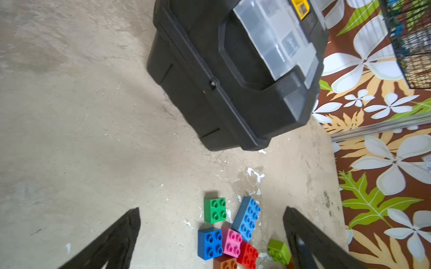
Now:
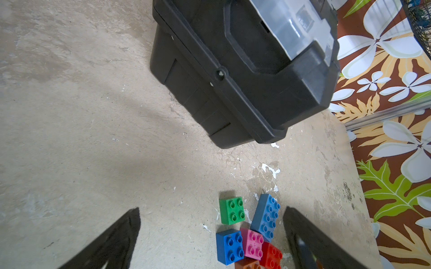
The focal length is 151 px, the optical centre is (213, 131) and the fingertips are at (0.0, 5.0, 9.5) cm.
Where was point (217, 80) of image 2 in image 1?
[209, 89]
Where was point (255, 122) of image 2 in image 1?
[241, 130]
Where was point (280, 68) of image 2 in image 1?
[265, 86]
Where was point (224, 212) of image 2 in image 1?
[207, 211]
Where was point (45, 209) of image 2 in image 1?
[35, 198]
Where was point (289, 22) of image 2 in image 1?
[276, 47]
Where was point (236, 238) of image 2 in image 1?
[216, 236]
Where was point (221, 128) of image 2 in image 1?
[211, 132]
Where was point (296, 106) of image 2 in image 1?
[278, 120]
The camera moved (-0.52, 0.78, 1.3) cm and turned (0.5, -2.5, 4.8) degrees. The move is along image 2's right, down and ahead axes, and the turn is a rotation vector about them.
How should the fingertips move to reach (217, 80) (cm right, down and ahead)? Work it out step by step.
In image 1: (209, 89)
Lens distortion: small
Without the rotation = (209, 89) rotated by (-0.5, 2.5, -4.8) degrees = (212, 91)
Disparity in y = 91 - 80 = 11 px
Pixels from centre = 91 - 131 = -40 px
Depth = (focal length * move down - pixels from centre * move ahead) / disparity = (151 * 0.78 - (-40) * 1.3) / 11 = (117.78 - (-52)) / 11 = 169.78 / 11 = 15.4 cm
Right of the camera ~ 0.4 cm
Down from the camera ~ -5.0 cm
From the fingertips = (right, down, depth) - fingertips = (0.4, -5.0, 15.4) - (0.0, 5.0, 9.5) = (0.4, -10.0, 5.9) cm
Is that point where the fingertips would close? no
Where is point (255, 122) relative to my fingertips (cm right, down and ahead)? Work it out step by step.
In image 1: (241, 130)
Lens distortion: small
Without the rotation = (241, 130) rotated by (-0.5, 2.5, -4.8) degrees = (248, 129)
Disparity in x = 248 - 255 = -7 px, too small to triangulate
Estimated depth ~ 17.2 cm
Right of the camera = (x - centre x) * depth / focal length = (255 - 213) * 17.2 / 151 = 4.8 cm
Down from the camera = (y - centre y) * depth / focal length = (122 - 131) * 17.2 / 151 = -1.0 cm
From the fingertips = (right, down, depth) - fingertips = (4.8, -1.0, 17.2) - (0.0, 5.0, 9.5) = (4.8, -6.0, 7.7) cm
Is that point where the fingertips would close? no
